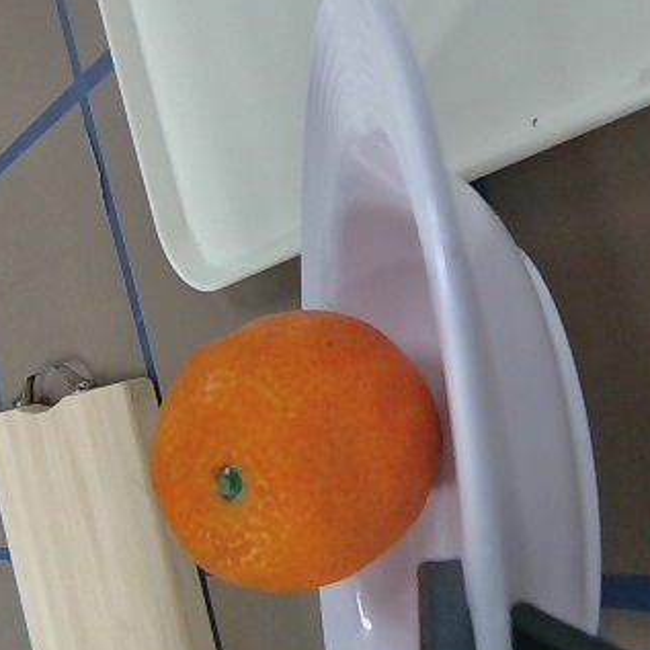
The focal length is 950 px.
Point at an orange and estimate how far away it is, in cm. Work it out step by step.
Location: (298, 441)
Opposite edges: (167, 515), (425, 386)
Span in the image = sqrt((425 - 167)^2 + (515 - 386)^2) = 288 px
Real span: about 6.4 cm
Distance from the camera = focal length * real span / span in the image = 950 * 6.4 / 288 = 21.1 cm
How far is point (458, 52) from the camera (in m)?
0.269
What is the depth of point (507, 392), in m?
0.190
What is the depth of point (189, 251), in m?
0.393
